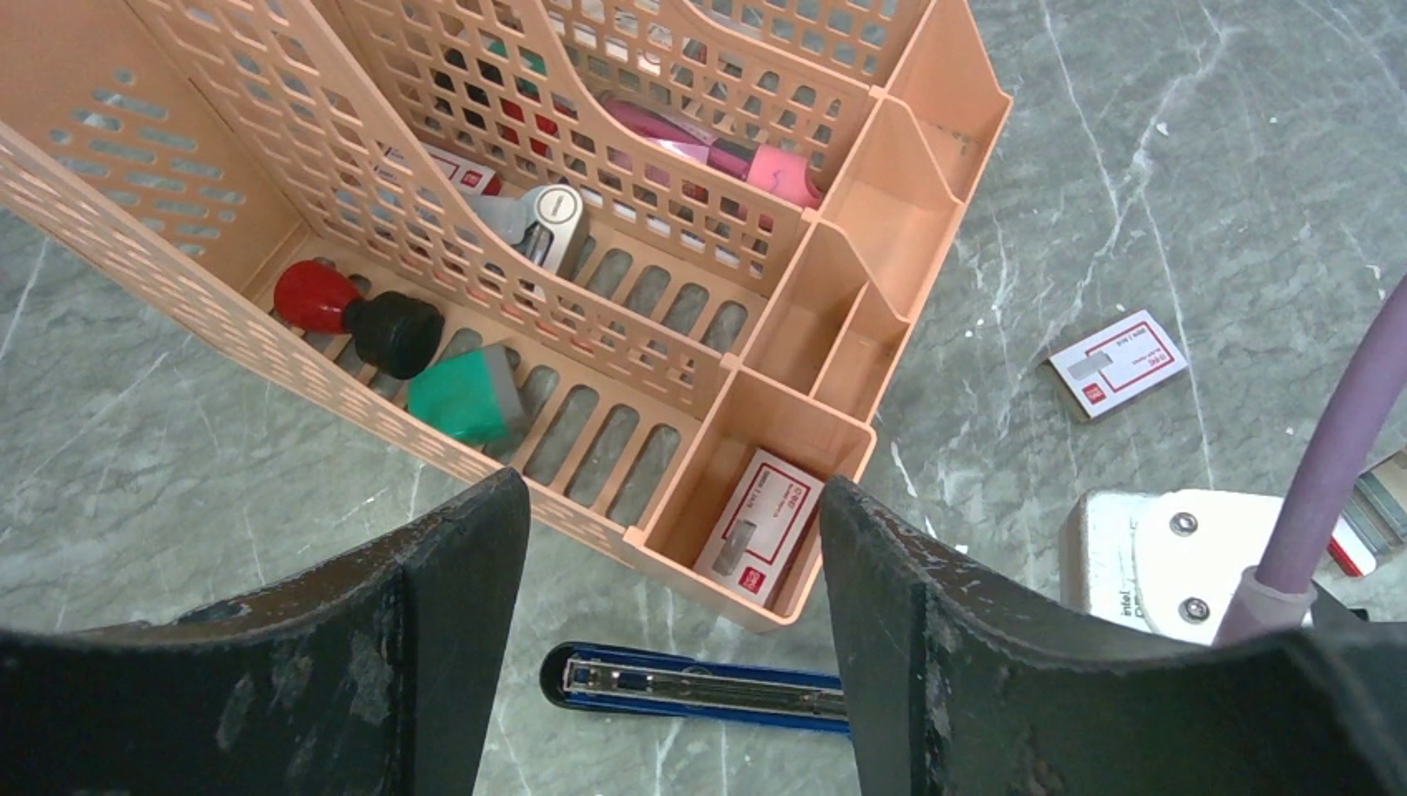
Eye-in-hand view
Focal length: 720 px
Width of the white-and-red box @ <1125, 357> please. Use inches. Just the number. 1.6
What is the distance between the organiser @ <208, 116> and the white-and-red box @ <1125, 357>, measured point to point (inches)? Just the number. 18.2
